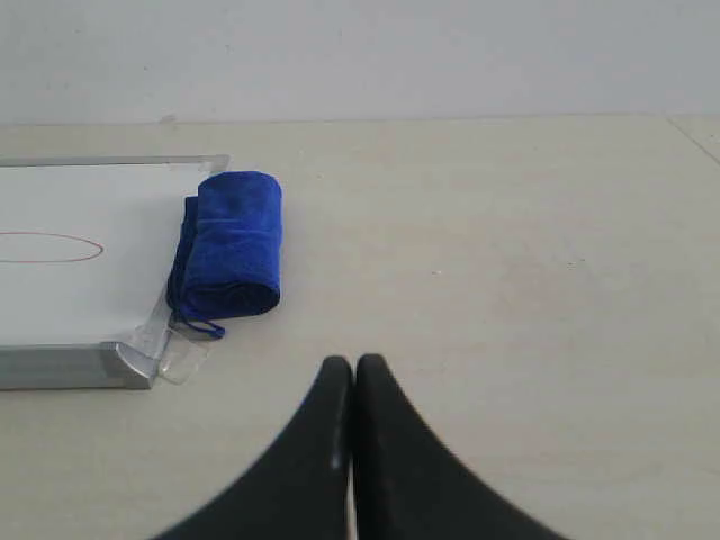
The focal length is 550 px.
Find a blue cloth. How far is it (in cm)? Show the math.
Pixel: (232, 241)
Edges: (177, 252), (279, 257)
Size in the image = √((279 - 177)² + (257 - 252)²) = 102 px
Actual size ≈ 7.9 cm
Depth = focal length · actual size / size in the image = 550 · 7.9 / 102 = 42.6 cm
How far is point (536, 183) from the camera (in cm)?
53.6
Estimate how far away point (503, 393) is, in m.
0.331
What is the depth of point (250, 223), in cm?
42.5
